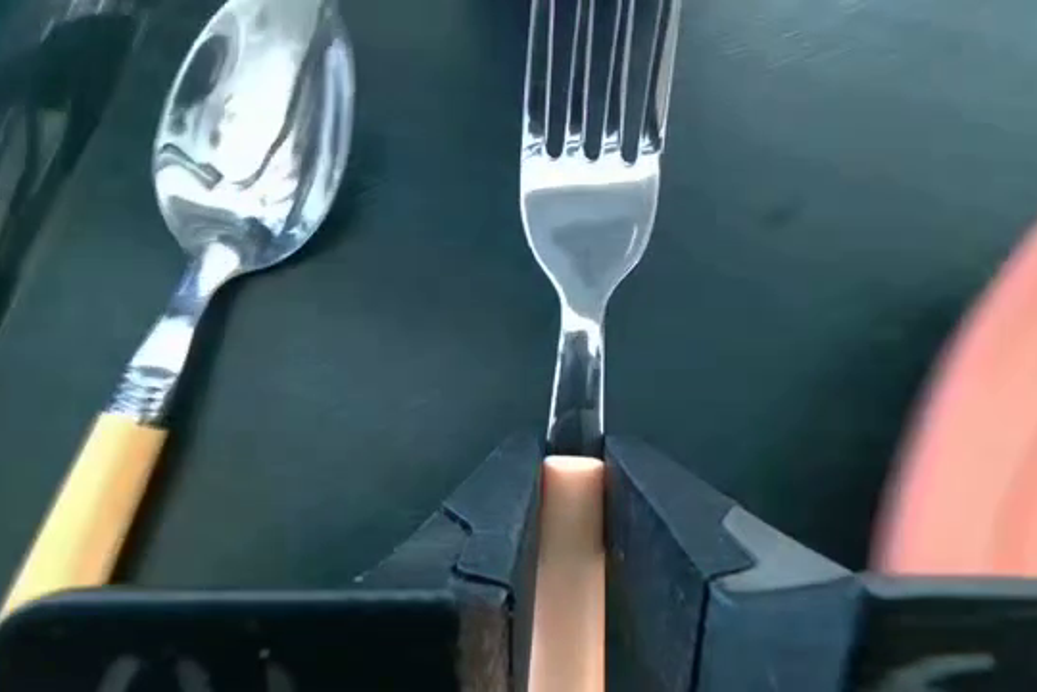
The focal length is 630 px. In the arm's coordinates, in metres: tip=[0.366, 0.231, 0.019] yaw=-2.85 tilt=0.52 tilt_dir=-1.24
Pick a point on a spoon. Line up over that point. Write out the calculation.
Spoon: pixel (216, 229)
Where the gripper would land: (562, 454)
Offset right in the picture ≈ -0.075 m
Offset up in the picture ≈ 0.049 m
Picture right, in the arm's axes = (cos(yaw), sin(yaw)) = (cos(-2.85), sin(-2.85)) = (-0.958, -0.287)
Picture up, in the arm's axes = (-sin(yaw), cos(yaw)) = (0.287, -0.958)
Move = offset right * picture right + offset up * picture up = -0.075 * (-0.958, -0.287) + 0.049 * (0.287, -0.958) = (0.086, -0.025) m
Goal = tip + move = (0.366, 0.231) + (0.086, -0.025) = (0.452, 0.206) m
Length of the move = sqrt(0.086^2 + (-0.025)^2) = 0.090 m
Lined up before moving (within 0.02 m)? 0.090 >= 0.02, so no
